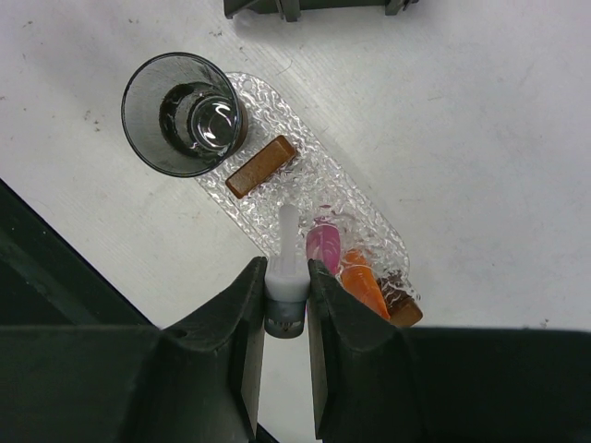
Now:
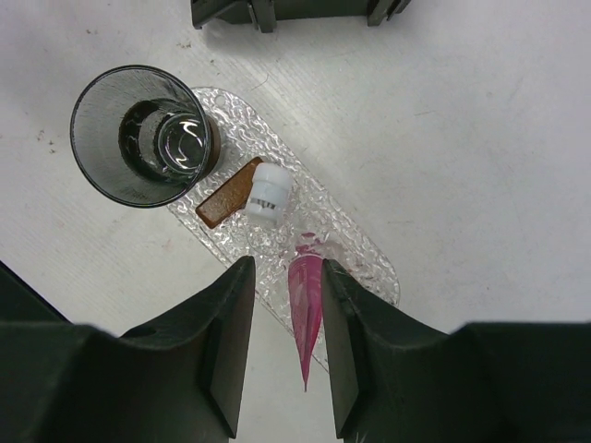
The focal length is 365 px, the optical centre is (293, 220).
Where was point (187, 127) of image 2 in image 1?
[218, 109]
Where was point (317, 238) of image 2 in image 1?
[332, 210]
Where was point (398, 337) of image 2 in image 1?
on the gripper
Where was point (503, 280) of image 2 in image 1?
[508, 257]
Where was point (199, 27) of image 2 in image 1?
[230, 16]
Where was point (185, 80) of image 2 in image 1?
[219, 65]
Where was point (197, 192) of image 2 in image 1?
[224, 168]
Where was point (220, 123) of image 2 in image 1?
[247, 105]
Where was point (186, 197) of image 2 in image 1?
[215, 172]
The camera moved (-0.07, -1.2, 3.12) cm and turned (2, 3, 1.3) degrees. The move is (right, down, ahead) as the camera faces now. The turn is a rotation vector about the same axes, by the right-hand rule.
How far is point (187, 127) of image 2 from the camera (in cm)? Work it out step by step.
In image 1: (218, 109)
Lens distortion: small
Corrected for the turn = (218, 109) rotated by (-2, -3, -1.3) degrees = (196, 123)
Shift in x = 196 - 187 = 9 px, too small to triangulate
Depth ≈ 30.4 cm
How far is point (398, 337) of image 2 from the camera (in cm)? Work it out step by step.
In image 1: it moves with the camera, so can't triangulate
Depth ≈ 6.9 cm
